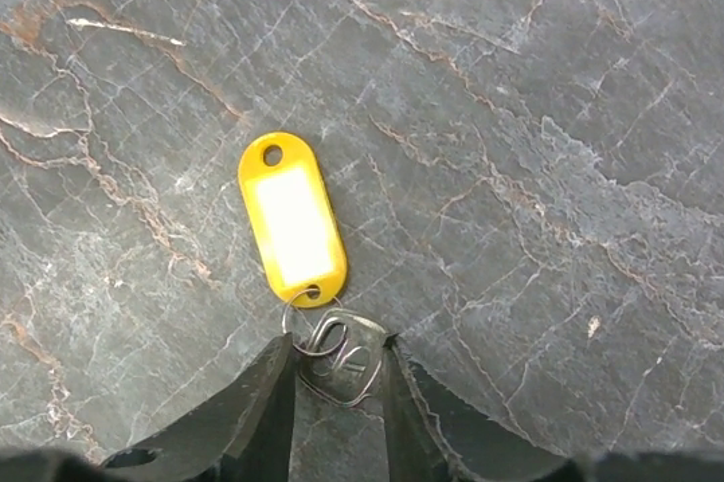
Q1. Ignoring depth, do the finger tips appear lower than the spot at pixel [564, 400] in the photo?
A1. no

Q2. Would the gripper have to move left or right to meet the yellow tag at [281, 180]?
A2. left

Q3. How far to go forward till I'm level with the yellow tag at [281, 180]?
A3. roughly 37 mm

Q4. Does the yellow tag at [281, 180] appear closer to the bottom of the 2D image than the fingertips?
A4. no

